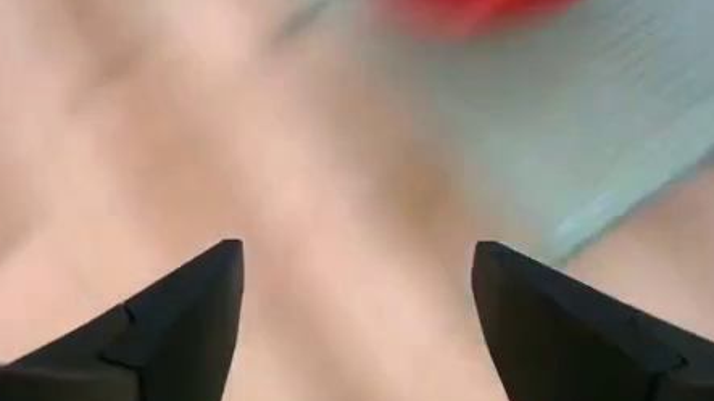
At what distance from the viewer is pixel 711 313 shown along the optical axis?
1.158 ft

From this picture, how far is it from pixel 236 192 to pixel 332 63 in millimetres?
134

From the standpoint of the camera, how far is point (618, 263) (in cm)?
36.8

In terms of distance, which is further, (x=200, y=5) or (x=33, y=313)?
(x=200, y=5)

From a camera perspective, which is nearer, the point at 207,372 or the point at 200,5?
the point at 207,372

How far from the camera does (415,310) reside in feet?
1.185

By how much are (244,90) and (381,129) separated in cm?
12.1

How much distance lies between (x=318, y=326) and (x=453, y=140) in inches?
6.46

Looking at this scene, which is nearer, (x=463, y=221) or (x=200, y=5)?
(x=463, y=221)

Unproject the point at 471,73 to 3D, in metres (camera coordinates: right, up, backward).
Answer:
(0.087, 0.098, -0.407)

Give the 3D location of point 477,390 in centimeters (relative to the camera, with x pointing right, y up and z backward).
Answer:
(7.4, -11.8, -34.1)

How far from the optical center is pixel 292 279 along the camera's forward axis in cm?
37.3

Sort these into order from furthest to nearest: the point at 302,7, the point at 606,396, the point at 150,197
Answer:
the point at 302,7, the point at 150,197, the point at 606,396

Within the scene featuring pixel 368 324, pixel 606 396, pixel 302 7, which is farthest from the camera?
pixel 302 7

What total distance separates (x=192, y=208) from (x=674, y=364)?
375 mm

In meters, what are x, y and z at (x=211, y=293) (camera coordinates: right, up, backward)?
(-0.023, -0.015, -0.083)

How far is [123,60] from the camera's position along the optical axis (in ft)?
1.486

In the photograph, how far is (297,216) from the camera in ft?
1.281

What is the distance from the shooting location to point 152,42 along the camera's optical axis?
455 millimetres

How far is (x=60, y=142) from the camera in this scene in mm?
436

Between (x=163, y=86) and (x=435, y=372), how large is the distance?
316 mm

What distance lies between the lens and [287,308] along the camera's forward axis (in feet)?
1.199

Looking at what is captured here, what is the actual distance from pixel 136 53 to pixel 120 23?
1.66 inches
